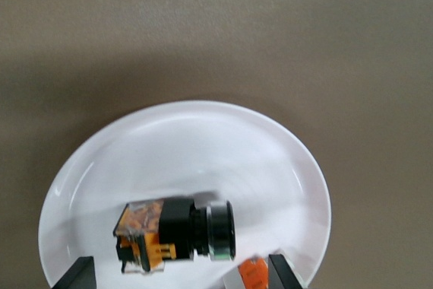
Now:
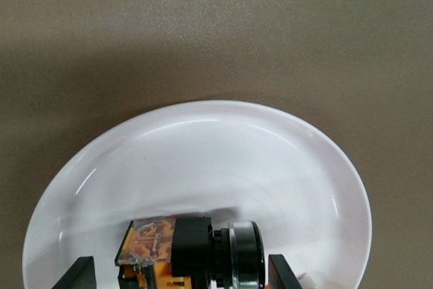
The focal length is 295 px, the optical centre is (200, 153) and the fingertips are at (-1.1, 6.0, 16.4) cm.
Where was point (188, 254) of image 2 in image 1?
[172, 226]
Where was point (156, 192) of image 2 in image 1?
[147, 178]
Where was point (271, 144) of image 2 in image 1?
[243, 137]
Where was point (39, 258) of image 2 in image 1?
[52, 236]
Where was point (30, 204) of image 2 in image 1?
[42, 190]
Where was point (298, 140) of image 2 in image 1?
[265, 133]
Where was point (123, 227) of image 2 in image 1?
[120, 207]
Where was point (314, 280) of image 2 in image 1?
[288, 254]
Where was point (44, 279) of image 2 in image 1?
[56, 254]
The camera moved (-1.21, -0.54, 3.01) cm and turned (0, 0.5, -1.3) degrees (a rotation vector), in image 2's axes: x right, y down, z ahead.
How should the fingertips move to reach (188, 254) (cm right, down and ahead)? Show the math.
In image 1: (172, 226)
Lens distortion: small
With the camera's turn undone = (172, 226) rotated by (0, -0.5, 1.3) degrees = (168, 225)
Shift in y = 225 − 254 = -29 px
Pixels from centre = 225 − 153 = 72 px
Depth = (focal length × move down − pixels from centre × move ahead) / shift = (295 × (-0.54) − 72 × 3.01) / (-29) = (-159.3 − 216.72) / (-29) = -376.02 / (-29) = 13.0 cm
Right of the camera = (x − centre x) × depth / focal length = (188 − 200) × 13.0 / 295 = -0.5 cm
Down from the camera = (y − centre y) × depth / focal length = (254 − 153) × 13.0 / 295 = 4.5 cm
From the fingertips = (right, down, depth) − fingertips = (-0.5, 4.5, 13.0) − (-1.1, 6.0, 16.4) = (0.6, -1.5, -3.4) cm
Between the fingers? no
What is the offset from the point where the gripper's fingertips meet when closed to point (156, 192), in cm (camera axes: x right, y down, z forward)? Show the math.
In image 1: (147, 178)
Lens distortion: small
With the camera's turn undone = (147, 178) rotated by (0, -0.5, 1.3) degrees = (144, 177)
Shift in y = 177 − 192 = -15 px
Pixels from centre = 177 − 153 = 24 px
Depth = (focal length × move down − pixels from centre × move ahead) / shift = (295 × (-0.54) − 24 × 3.01) / (-15) = (-159.3 − 72.24) / (-15) = -231.54 / (-15) = 15.4 cm
Right of the camera = (x − centre x) × depth / focal length = (156 − 200) × 15.4 / 295 = -2.3 cm
Down from the camera = (y − centre y) × depth / focal length = (192 − 153) × 15.4 / 295 = 2.0 cm
From the fingertips = (right, down, depth) − fingertips = (-2.3, 2.0, 15.4) − (-1.1, 6.0, 16.4) = (-1.2, -4.0, -1.0) cm
Between the fingers? no
